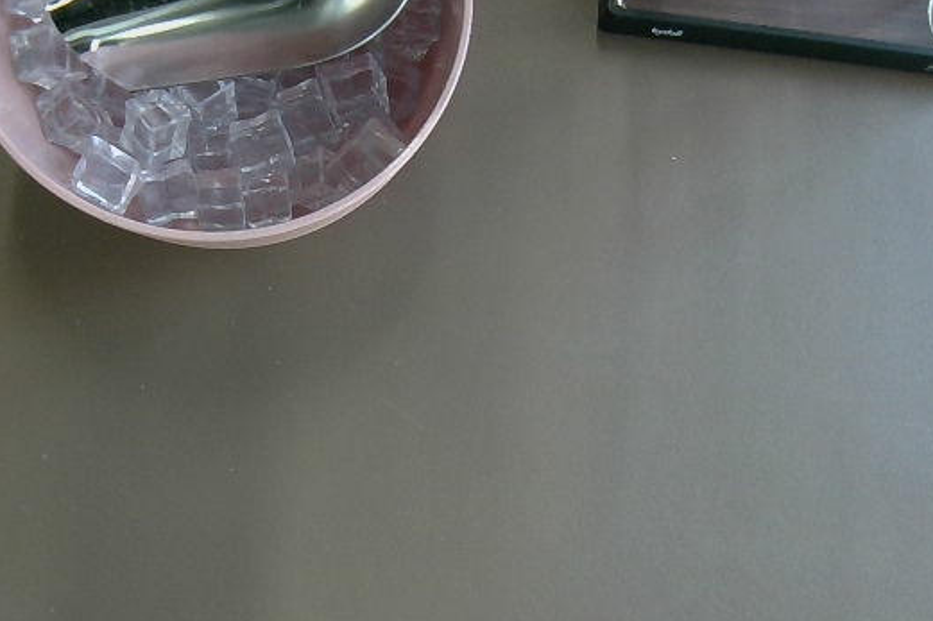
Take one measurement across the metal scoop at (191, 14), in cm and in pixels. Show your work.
True size ~ 13.8 cm
Edges: (51, 14), (394, 14)
Apparent size = 394 - 51 = 343 px
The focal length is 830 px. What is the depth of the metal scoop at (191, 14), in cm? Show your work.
Distance from the camera = focal length * true size / apparent size = 830 * 13.8 / 343 = 33.4 cm
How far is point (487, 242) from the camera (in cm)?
41.0
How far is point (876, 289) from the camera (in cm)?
41.6
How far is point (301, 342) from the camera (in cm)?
39.8
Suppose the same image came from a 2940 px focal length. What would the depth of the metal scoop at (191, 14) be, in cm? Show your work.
Distance from the camera = focal length * true size / apparent size = 2940 * 13.8 / 343 = 118.3 cm
